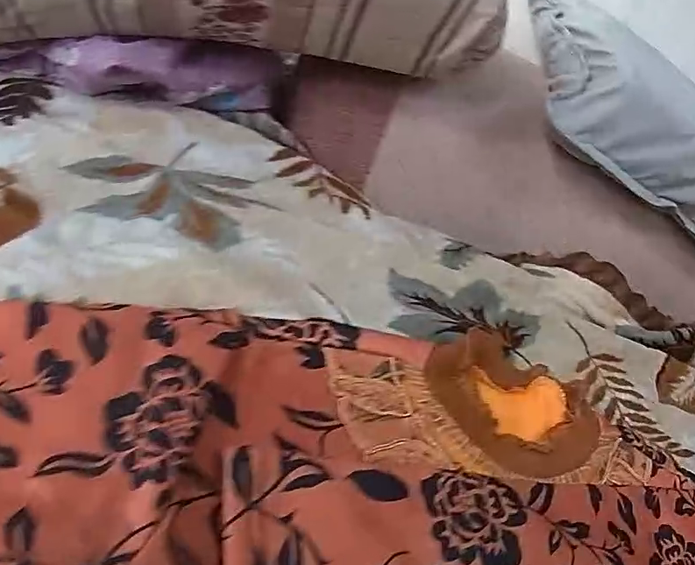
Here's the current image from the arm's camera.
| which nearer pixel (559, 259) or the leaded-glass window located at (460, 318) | leaded-glass window not found |
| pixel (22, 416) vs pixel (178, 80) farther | pixel (178, 80) |
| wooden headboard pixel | wooden headboard not visible |
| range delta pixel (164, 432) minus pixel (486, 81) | -313 millimetres |
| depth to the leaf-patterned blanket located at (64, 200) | 353 millimetres |
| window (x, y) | not in view |
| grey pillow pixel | (670, 138) |
